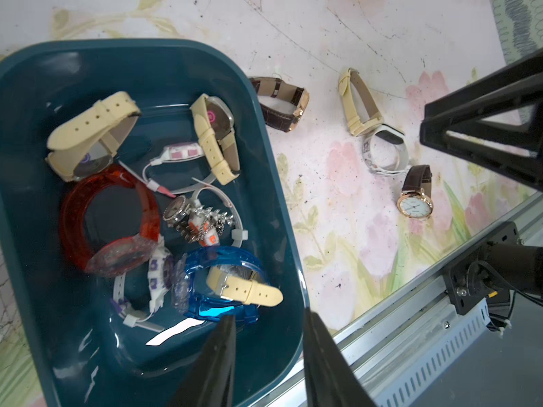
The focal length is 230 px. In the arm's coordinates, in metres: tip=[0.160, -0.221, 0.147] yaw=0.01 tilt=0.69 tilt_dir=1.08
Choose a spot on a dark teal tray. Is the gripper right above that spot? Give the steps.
Dark teal tray: pixel (49, 81)
Spot straight below the gripper: (232, 286)
Error right in the picture ≈ -0.118 m
Error up in the picture ≈ 0.125 m
Picture right, in the arm's axes = (cos(yaw), sin(yaw)) = (cos(0.01), sin(0.01)) = (1.000, 0.010)
Picture up, in the arm's axes = (-sin(yaw), cos(yaw)) = (-0.010, 1.000)
Move = error right × picture right + error up × picture up = -0.118 × (1.000, 0.010) + 0.125 × (-0.010, 1.000) = (-0.119, 0.124) m
Goal = tip + move = (0.160, -0.221) + (-0.119, 0.124) = (0.041, -0.097) m
Distance to move = √((-0.119)² + 0.124²) = 0.172 m
Lined up (within 0.02 m)? 0.172 ≥ 0.02, so no
